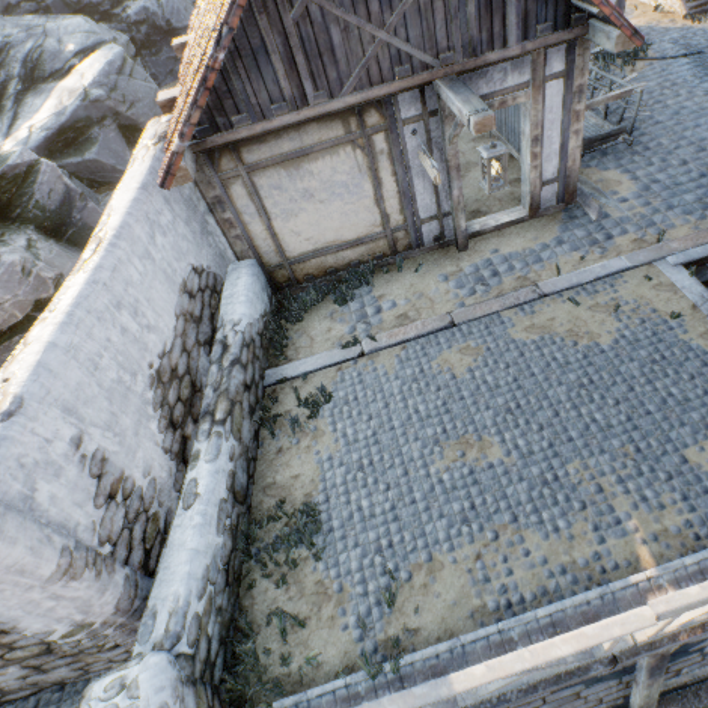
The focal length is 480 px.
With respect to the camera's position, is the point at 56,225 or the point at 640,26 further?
the point at 640,26

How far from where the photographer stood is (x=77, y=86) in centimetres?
1243

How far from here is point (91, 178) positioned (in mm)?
12785

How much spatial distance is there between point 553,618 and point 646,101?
10.5m

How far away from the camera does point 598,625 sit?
3.63 m

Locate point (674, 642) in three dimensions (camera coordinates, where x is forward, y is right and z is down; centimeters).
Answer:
(437, 287, 255)

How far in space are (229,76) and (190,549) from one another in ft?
17.0

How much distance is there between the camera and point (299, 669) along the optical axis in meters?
5.01

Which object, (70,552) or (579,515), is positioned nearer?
(70,552)

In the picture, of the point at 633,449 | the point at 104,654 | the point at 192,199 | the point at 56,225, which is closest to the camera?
the point at 104,654

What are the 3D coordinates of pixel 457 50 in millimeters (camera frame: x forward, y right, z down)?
(5638, 1309, -3843)

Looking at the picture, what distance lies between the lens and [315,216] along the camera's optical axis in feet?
24.4

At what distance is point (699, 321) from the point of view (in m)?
6.15

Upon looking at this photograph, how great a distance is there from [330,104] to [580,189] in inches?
198

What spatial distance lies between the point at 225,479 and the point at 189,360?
5.20 feet

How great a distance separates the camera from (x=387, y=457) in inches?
243

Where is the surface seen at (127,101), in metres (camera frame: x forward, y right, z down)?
(12.85, -6.05, -6.82)

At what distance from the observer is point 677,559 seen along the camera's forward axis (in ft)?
15.2

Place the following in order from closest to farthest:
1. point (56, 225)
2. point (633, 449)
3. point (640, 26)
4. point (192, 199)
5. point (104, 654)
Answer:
point (104, 654) < point (633, 449) < point (192, 199) < point (56, 225) < point (640, 26)

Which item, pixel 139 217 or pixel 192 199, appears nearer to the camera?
pixel 139 217

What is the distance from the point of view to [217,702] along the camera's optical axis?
4.89m

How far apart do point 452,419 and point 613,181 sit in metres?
5.72

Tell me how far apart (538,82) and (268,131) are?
3878 mm
